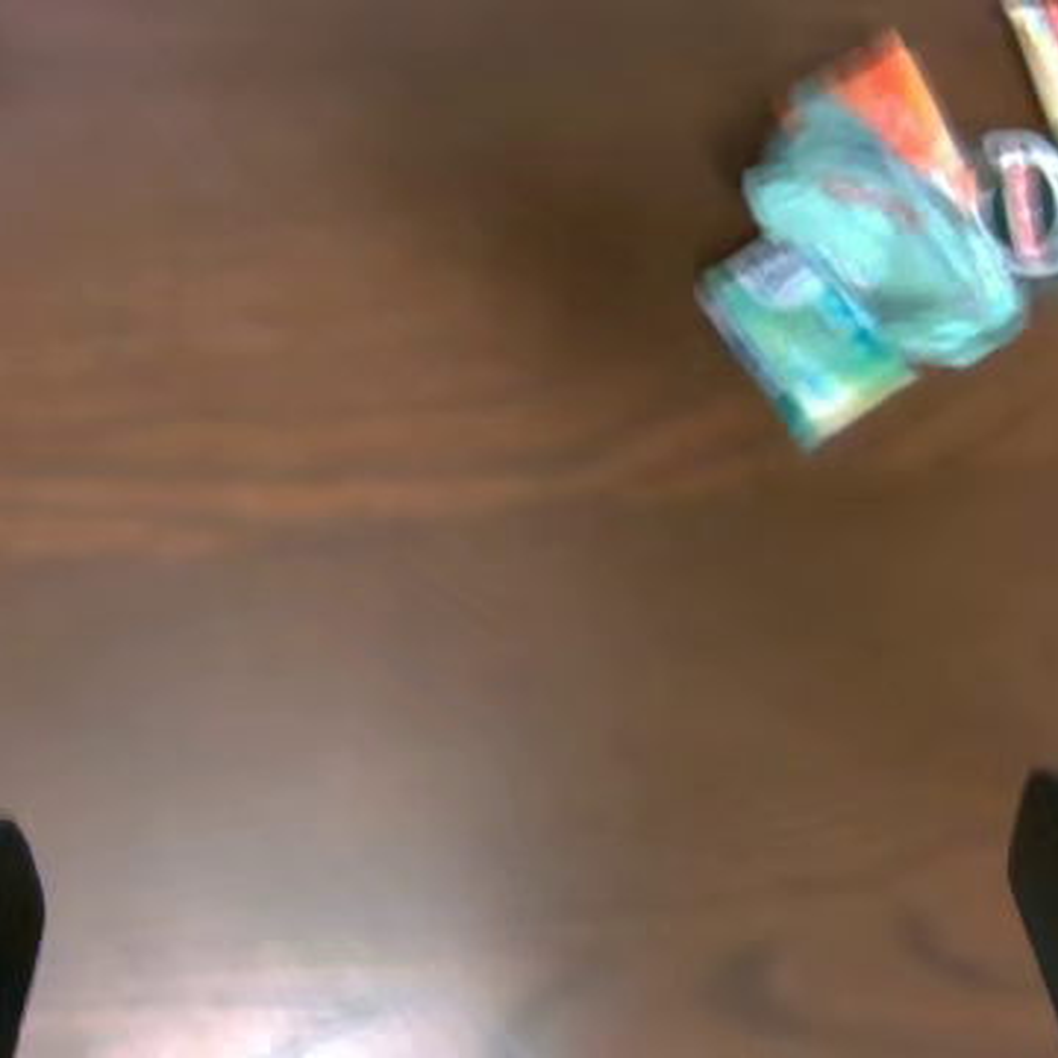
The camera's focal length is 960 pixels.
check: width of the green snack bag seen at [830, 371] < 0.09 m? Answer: Yes
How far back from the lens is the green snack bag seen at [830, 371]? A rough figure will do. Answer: Roughly 0.39 m from the viewpoint.
